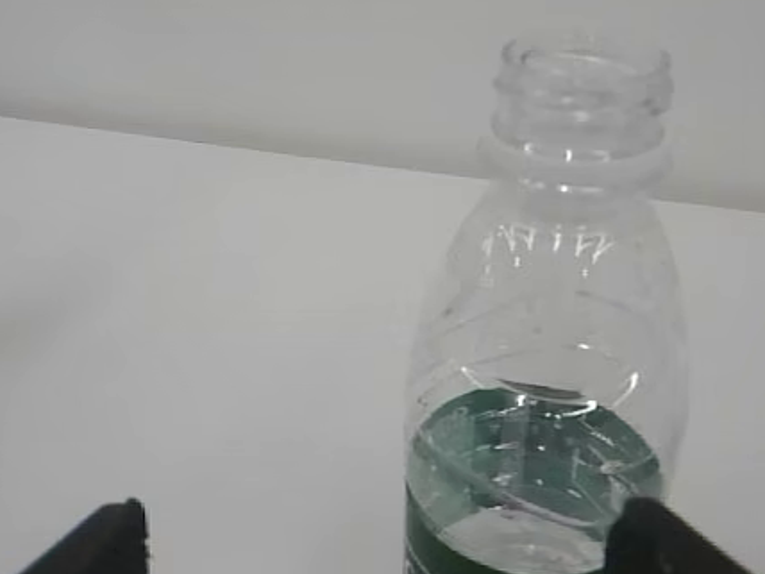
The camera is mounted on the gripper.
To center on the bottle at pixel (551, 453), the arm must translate right.
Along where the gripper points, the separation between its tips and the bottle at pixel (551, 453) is 5 centimetres.
